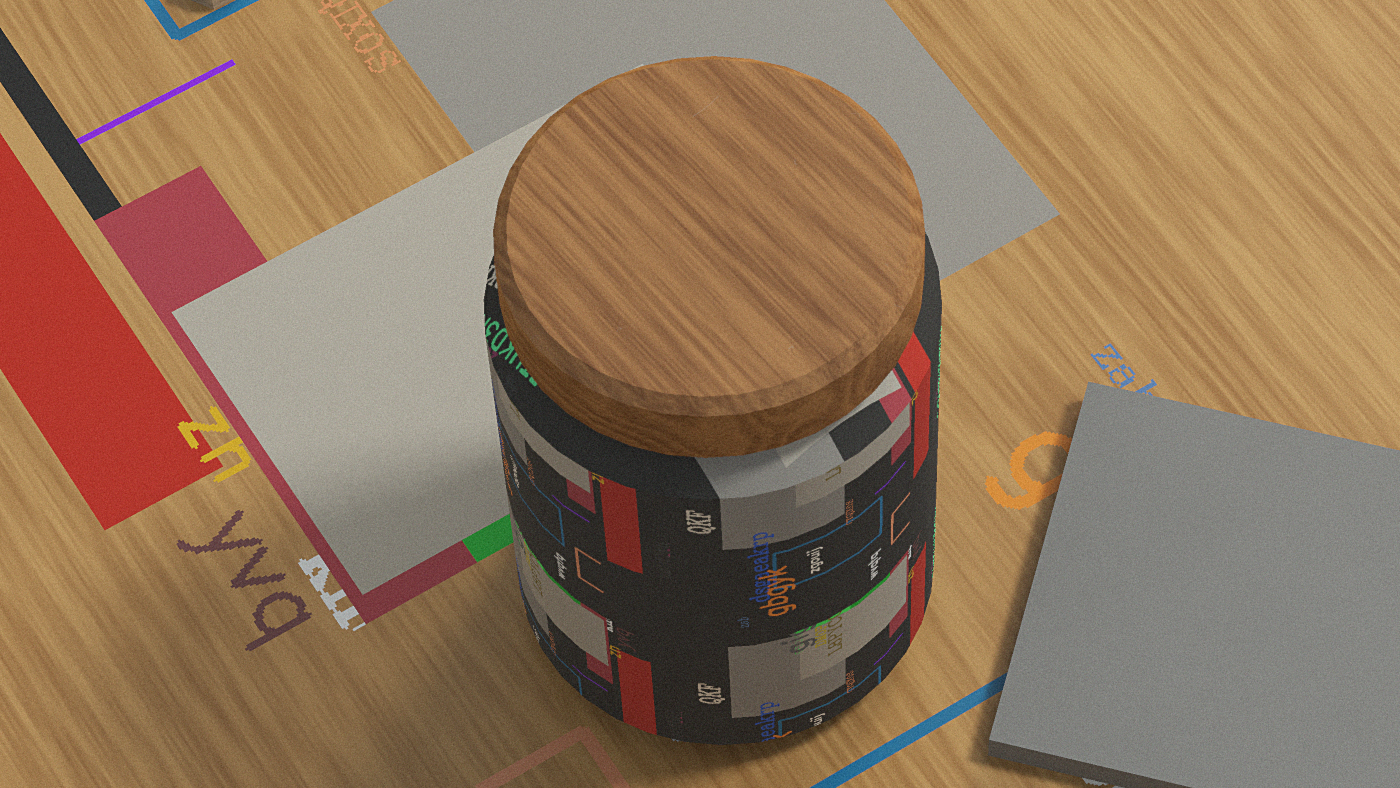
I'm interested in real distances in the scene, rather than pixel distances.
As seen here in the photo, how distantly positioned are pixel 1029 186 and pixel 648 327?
14.9cm

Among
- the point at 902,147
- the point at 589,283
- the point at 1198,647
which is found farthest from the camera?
the point at 902,147

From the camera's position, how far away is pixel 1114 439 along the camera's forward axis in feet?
2.305

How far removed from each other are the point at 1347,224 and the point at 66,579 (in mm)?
219

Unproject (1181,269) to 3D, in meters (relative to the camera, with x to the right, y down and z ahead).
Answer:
(0.080, -0.021, 0.726)

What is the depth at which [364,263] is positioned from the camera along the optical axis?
0.731 meters

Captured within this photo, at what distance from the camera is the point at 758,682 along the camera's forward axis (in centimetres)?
65.9

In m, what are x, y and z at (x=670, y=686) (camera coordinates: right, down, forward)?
(-0.004, 0.044, 0.661)

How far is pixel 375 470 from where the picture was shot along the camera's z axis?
0.710m

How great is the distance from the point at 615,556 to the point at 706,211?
0.179 feet

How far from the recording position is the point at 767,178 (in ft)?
2.018

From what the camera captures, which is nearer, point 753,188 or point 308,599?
point 753,188

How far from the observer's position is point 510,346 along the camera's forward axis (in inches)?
24.49

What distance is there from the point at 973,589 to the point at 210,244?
0.143 meters

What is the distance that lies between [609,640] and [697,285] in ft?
0.242

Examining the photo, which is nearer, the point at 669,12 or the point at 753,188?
the point at 753,188

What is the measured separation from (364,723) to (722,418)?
11.5 centimetres

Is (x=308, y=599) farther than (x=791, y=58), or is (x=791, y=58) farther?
(x=791, y=58)

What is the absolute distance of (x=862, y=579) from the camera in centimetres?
64.7

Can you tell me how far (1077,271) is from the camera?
0.726 meters

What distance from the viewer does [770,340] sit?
0.601 meters

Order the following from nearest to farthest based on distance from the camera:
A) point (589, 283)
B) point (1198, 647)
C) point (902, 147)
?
point (589, 283), point (1198, 647), point (902, 147)

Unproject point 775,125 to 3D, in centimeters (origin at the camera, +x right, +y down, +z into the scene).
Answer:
(1.1, -3.8, 62.0)
